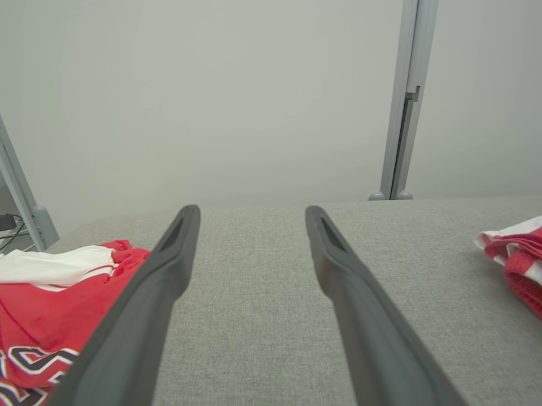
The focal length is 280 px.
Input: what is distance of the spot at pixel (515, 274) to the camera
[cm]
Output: 23.4
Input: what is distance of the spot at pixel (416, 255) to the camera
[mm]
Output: 301
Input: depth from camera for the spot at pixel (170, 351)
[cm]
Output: 21.9
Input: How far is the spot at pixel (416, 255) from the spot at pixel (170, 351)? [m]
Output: 0.258
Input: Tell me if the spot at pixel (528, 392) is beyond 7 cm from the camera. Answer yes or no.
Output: Yes
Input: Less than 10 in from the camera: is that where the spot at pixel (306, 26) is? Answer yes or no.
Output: No
